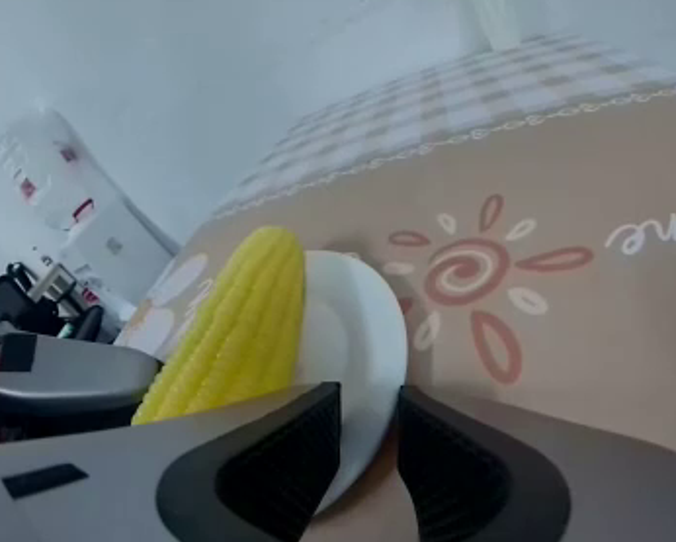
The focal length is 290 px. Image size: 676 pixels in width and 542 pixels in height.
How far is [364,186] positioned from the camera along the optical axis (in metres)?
0.252

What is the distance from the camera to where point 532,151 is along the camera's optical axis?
17.5cm

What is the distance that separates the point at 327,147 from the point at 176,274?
24.5 cm

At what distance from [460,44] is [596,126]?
1.379ft

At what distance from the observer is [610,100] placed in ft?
0.549

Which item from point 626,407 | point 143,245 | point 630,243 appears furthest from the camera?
point 143,245

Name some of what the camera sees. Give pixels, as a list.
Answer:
- white plate (360,319)
- tan tablecloth (675,323)

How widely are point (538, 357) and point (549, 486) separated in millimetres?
64

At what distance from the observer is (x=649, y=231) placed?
9.5 cm

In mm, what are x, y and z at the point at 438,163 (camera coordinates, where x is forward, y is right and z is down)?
(223, 82, -88)

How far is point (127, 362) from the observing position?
12.2 cm

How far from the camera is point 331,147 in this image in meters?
0.373

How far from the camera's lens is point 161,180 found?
37.24 inches

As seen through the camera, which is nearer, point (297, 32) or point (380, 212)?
point (380, 212)

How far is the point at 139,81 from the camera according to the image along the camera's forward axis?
665 millimetres

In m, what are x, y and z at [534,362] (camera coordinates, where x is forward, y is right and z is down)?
(0.097, 0.073, 0.037)

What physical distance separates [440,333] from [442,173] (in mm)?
138

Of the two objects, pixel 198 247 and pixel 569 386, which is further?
pixel 198 247
